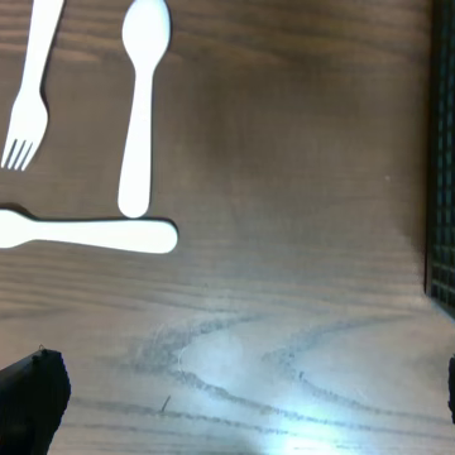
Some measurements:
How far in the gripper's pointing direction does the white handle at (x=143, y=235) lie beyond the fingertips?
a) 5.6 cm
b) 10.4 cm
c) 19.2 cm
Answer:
c)
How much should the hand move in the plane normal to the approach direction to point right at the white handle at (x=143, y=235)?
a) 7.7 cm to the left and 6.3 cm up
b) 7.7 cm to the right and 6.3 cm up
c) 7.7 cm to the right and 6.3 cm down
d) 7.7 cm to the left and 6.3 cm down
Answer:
d)
